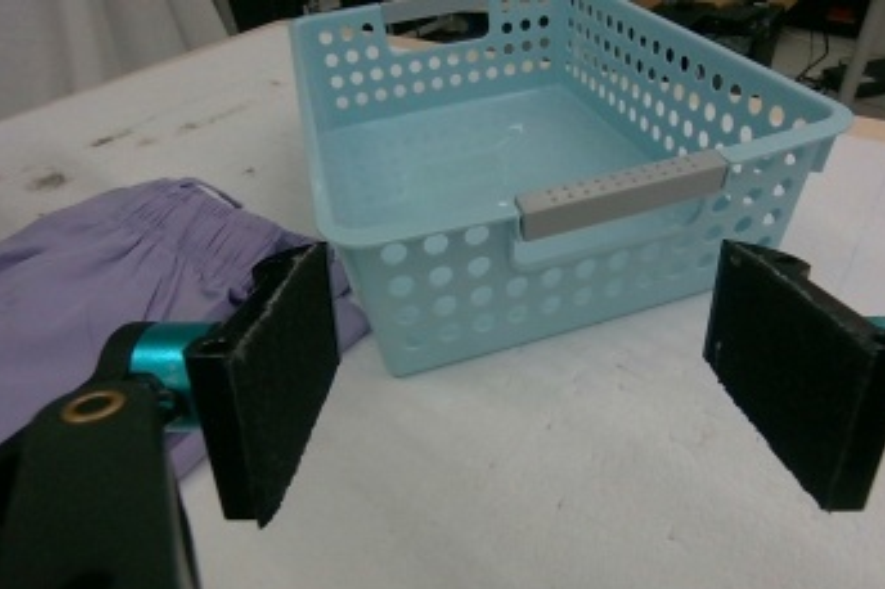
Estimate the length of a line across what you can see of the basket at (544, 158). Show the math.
Physical size ≈ 21.4 cm
Edge pixels: (316, 202), (845, 109)
Apparent size = √((845 - 316)² + (202 - 109)²) = 537 px
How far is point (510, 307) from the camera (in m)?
0.231
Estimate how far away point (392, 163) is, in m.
0.383
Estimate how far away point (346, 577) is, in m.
0.182
